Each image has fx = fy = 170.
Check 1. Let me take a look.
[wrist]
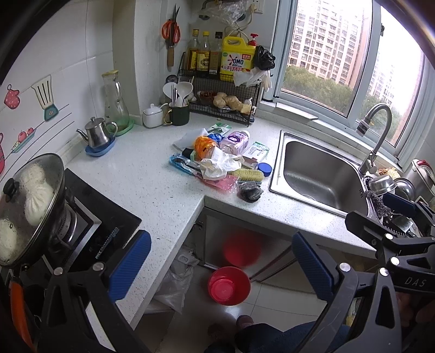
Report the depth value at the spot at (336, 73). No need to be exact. 0.54 m
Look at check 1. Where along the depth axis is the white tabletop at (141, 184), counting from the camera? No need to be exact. 0.41 m
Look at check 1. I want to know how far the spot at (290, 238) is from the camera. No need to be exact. 0.42 m
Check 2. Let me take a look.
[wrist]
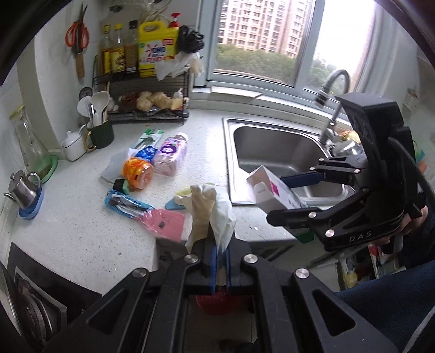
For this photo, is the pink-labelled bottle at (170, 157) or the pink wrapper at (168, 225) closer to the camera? The pink wrapper
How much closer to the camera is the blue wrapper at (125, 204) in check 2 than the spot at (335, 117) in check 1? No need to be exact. 0.37 m
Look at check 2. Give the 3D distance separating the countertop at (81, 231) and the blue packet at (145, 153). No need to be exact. 0.26 m
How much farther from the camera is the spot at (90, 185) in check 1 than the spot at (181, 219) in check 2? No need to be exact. 0.06 m
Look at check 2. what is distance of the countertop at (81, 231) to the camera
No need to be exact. 0.26 m
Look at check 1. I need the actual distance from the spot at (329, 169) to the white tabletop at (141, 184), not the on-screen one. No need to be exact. 0.80 m
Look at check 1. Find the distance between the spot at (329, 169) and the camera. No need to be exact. 0.68 m
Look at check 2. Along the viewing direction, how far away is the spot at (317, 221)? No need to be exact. 0.12 m
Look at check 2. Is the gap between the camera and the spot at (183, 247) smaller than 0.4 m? Yes
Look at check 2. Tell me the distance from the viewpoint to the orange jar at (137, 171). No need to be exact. 0.32 m
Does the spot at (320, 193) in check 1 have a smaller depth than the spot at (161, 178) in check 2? No
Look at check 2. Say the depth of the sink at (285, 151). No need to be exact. 0.71 m
